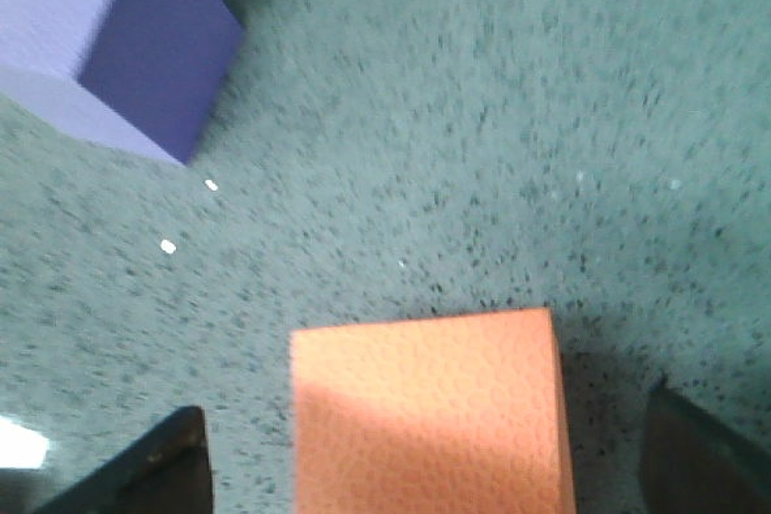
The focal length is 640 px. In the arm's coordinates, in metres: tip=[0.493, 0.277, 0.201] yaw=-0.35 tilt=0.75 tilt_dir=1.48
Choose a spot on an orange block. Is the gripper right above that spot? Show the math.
Orange block: at (436, 483)
Where the gripper would land: (446, 452)
Gap right in the image ~ -0.002 m
Gap up in the image ~ -0.005 m
Image right, in the arm's axes = (cos(yaw), sin(yaw)) = (cos(-0.35), sin(-0.35)) = (0.939, -0.343)
Image up, in the arm's axes = (-sin(yaw), cos(yaw)) = (0.343, 0.939)
Move = gap right * image right + gap up * image up = -0.002 * (0.939, -0.343) + (-0.005) * (0.343, 0.939) = (-0.004, -0.004) m
Goal = tip + move = (0.493, 0.277) + (-0.004, -0.004) = (0.489, 0.273) m
Distance to move = sqrt((-0.004)**2 + (-0.004)**2) = 0.006 m
Lined up (within 0.02 m)? 0.006 < 0.02, so yes
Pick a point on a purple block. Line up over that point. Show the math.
Purple block: at (114, 55)
Where the gripper would land: (446, 452)
Gap right in the image ~ -0.099 m
Gap up in the image ~ 0.120 m
Image right, in the arm's axes = (cos(yaw), sin(yaw)) = (cos(-0.35), sin(-0.35)) = (0.939, -0.343)
Image up, in the arm's axes = (-sin(yaw), cos(yaw)) = (0.343, 0.939)
Move = gap right * image right + gap up * image up = -0.099 * (0.939, -0.343) + 0.120 * (0.343, 0.939) = (-0.052, 0.147) m
Goal = tip + move = (0.493, 0.277) + (-0.052, 0.147) = (0.441, 0.424) m
Distance to move = sqrt((-0.052)**2 + 0.147**2) = 0.156 m
Already lined up (within 0.02 m)? 0.156 >= 0.02, so no
